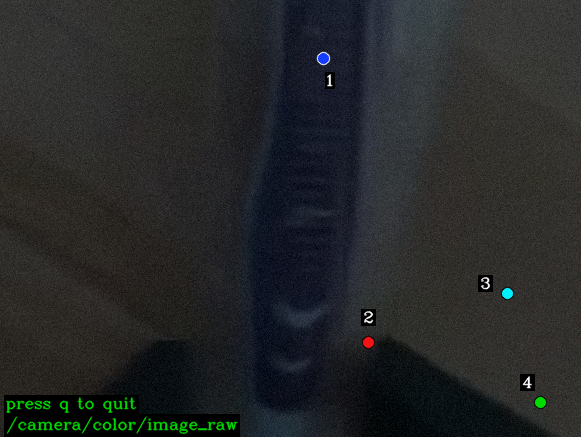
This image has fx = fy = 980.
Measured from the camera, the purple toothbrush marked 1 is 8.4 cm away.
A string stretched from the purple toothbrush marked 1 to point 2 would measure 3.1 cm.
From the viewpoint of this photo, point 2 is 10.0 cm away.
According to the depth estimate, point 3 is 10.1 cm from the camera.
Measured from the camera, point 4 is 10.5 cm away.
